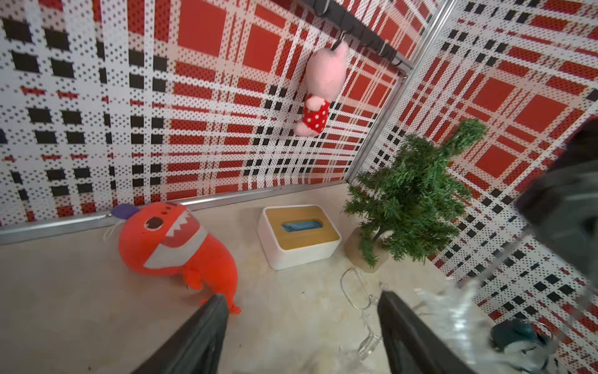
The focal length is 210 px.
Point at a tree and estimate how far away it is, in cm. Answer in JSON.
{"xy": [408, 198], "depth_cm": 46.2}
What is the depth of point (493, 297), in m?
0.653
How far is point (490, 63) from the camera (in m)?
0.606
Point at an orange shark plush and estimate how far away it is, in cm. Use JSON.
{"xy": [165, 243], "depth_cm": 31.1}
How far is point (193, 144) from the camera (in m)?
0.466
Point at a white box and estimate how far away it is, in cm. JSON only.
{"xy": [289, 255], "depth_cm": 43.3}
